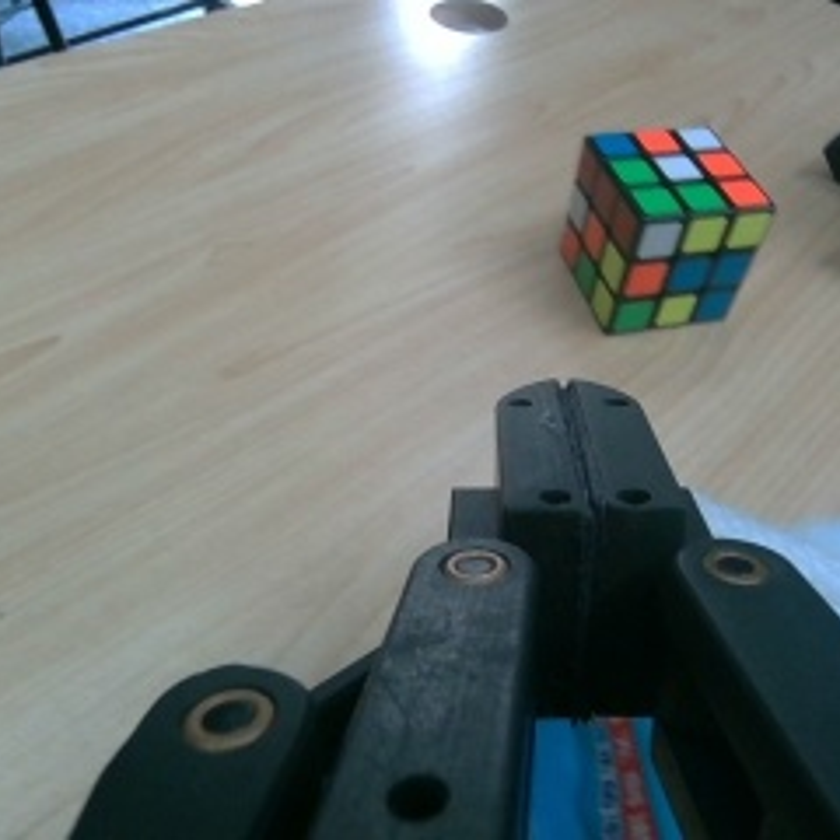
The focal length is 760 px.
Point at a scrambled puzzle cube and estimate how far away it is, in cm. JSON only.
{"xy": [673, 208], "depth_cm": 26.7}
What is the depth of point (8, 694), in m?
0.197
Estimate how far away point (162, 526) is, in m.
0.232
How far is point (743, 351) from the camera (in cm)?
30.7
